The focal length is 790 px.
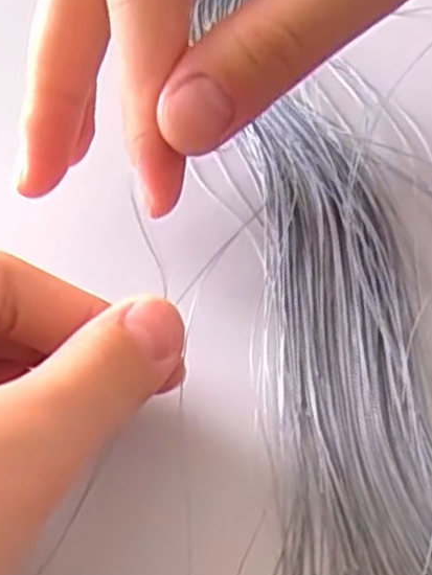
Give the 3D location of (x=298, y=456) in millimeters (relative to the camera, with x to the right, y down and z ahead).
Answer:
(18, 38, 174)

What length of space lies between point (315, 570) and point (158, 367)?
5.3 centimetres

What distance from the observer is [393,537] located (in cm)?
16.3

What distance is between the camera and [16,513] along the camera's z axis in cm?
10.8

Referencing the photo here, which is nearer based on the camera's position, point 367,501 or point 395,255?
point 367,501

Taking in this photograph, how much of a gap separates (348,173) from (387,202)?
1.4 centimetres

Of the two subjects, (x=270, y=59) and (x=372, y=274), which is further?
(x=372, y=274)

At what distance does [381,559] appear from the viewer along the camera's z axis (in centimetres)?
16.0

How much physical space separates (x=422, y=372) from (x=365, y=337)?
0.015 m

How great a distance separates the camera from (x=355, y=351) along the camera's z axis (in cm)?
19.1

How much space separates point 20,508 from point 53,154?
96mm

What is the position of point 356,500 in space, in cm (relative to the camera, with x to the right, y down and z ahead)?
(3.0, 4.6, 16.8)

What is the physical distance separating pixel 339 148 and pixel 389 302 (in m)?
0.055

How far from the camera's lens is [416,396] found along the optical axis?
0.184 metres

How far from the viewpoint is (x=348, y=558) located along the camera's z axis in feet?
0.524

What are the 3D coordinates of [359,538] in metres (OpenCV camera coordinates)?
(0.030, 0.052, 0.163)

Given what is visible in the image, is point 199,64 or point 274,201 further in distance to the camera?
point 274,201

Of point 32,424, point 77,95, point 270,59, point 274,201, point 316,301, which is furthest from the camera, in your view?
point 274,201

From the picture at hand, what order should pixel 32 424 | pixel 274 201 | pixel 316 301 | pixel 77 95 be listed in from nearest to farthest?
pixel 32 424 → pixel 77 95 → pixel 316 301 → pixel 274 201

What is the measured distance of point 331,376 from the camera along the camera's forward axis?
7.38 inches

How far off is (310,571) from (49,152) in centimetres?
10.8

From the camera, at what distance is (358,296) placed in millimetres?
201

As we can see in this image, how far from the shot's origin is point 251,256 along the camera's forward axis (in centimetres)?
21.0
